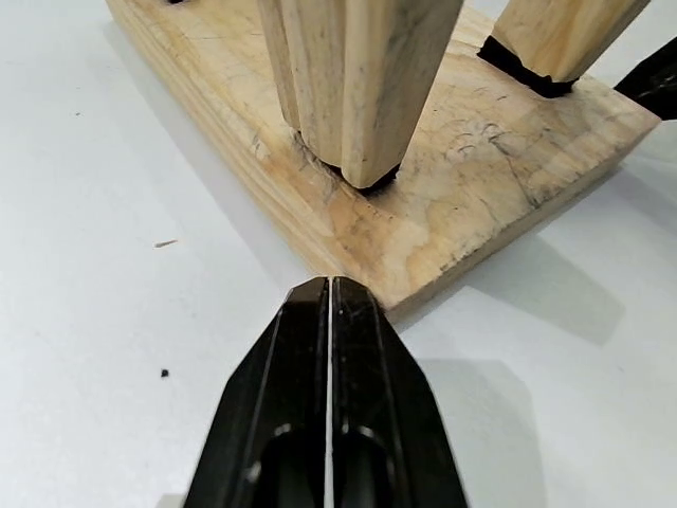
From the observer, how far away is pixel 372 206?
0.113 meters

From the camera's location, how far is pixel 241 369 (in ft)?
0.229

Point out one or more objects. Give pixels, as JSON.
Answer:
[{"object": "leg", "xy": [360, 85]}]
